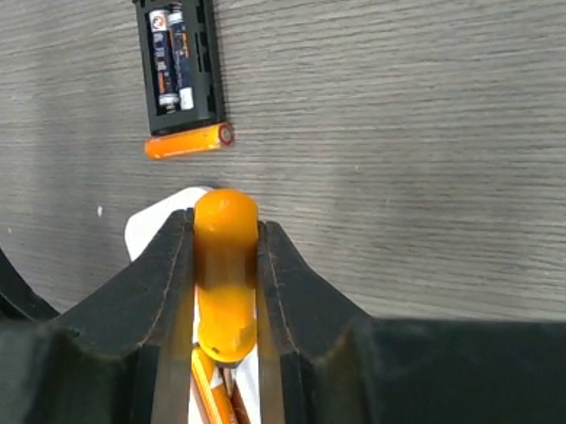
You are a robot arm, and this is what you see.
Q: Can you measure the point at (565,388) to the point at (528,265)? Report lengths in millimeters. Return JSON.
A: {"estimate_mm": 164}
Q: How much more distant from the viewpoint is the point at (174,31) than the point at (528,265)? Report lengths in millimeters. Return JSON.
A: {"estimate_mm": 48}
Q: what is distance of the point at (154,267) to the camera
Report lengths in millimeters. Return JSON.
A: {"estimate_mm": 102}
